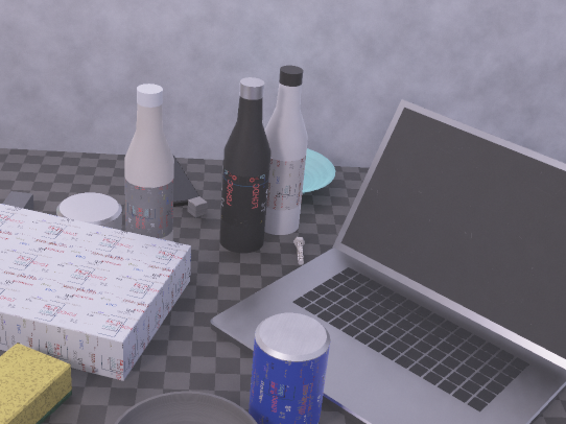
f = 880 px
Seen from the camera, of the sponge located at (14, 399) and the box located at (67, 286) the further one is the box.
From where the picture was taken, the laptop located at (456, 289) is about 108 cm away.
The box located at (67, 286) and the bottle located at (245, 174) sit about 27 cm from each other.
